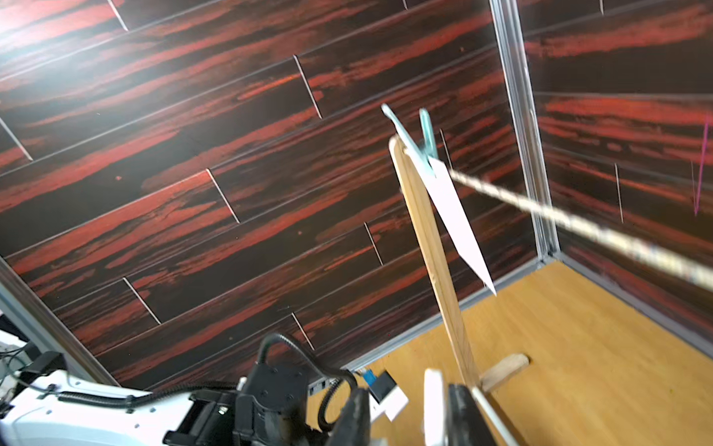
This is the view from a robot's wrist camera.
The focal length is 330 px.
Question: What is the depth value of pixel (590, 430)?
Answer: 457 mm

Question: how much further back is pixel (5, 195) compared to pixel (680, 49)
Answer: 291 mm

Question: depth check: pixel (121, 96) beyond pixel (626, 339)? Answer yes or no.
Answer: Yes

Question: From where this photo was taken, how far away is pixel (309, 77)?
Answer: 651 mm

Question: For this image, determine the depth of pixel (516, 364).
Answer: 591 mm

